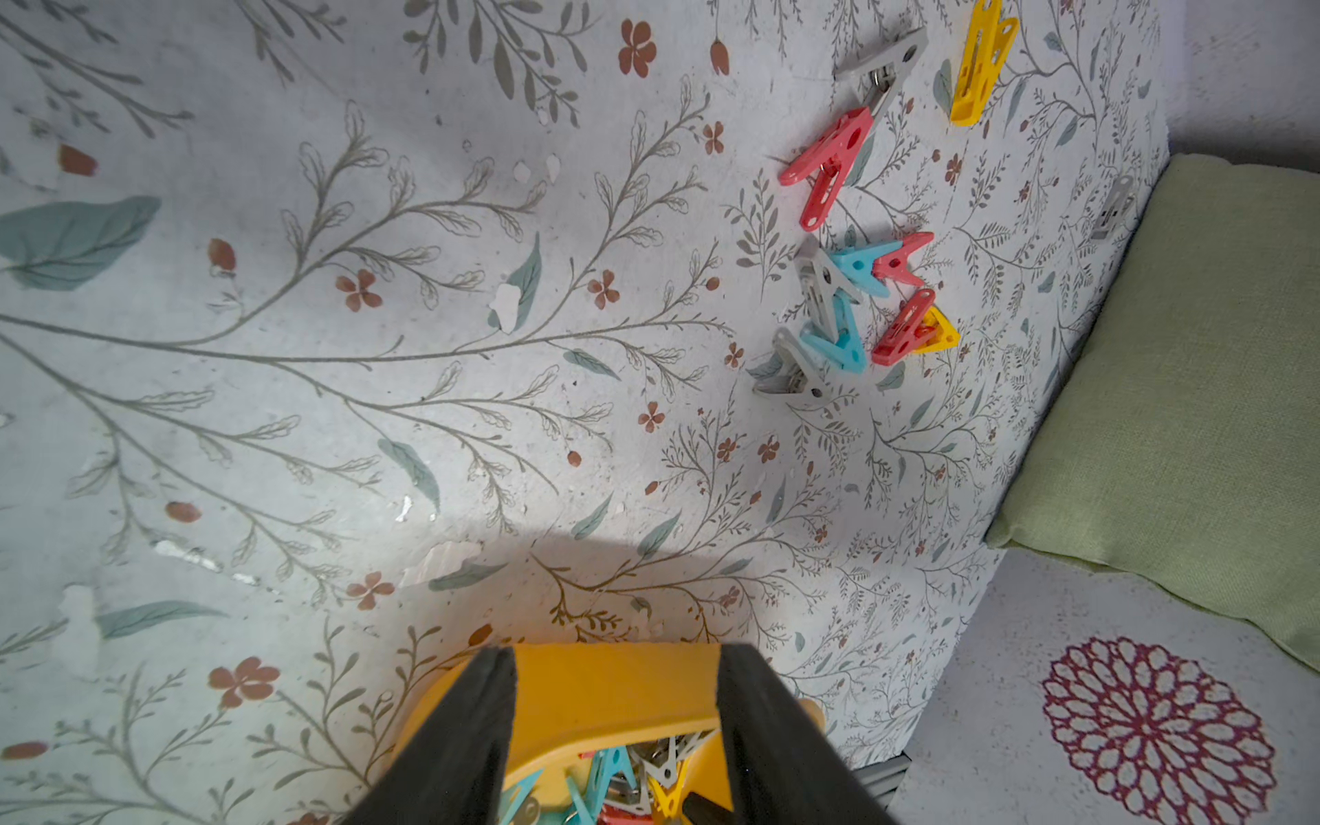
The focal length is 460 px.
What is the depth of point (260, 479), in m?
0.143
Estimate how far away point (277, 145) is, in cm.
12.3
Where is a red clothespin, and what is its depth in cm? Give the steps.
Position in the image: (905, 336)
Opposite edges: (889, 366), (935, 297)
Span in pixels = √((935 − 889)² + (366 − 297)²) = 83 px
Real span ≈ 5.3 cm
Depth = focal length × real span / span in pixels = 460 × 5.3 / 83 = 29.4 cm
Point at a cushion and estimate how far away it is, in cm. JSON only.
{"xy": [1166, 482], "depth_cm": 42.3}
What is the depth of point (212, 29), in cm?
11.1
